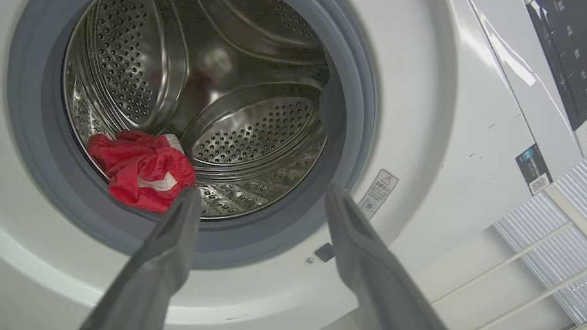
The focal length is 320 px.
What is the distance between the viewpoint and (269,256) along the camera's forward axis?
14.96 inches

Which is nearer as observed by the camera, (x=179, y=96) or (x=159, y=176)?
(x=159, y=176)

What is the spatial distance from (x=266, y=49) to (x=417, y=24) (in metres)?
0.40

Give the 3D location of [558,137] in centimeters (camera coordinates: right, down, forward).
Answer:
(27.3, -2.8, 34.3)

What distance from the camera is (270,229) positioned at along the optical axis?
38.2 cm

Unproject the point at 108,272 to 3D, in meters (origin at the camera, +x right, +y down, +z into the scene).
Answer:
(-0.224, 0.130, 0.360)

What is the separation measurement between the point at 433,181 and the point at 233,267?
24.9 centimetres

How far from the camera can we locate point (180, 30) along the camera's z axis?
0.59 m

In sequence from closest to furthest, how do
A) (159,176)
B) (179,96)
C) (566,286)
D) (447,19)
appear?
1. (447,19)
2. (159,176)
3. (179,96)
4. (566,286)

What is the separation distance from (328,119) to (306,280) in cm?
20.5

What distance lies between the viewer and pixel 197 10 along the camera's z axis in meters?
0.58

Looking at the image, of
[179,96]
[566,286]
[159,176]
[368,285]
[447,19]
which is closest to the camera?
[368,285]

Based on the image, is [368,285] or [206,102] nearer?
[368,285]

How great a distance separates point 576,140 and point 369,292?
1.319 ft

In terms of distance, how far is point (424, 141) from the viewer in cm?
33.2

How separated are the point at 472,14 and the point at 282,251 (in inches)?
11.82

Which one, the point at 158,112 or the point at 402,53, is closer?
the point at 402,53

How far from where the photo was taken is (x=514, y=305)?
7.006ft

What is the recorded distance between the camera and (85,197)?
1.069 feet

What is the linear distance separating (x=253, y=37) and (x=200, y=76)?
0.13 m

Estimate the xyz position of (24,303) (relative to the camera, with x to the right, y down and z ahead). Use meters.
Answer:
(-0.322, 0.166, 0.342)

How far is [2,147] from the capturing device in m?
0.28

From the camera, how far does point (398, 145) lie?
0.33m
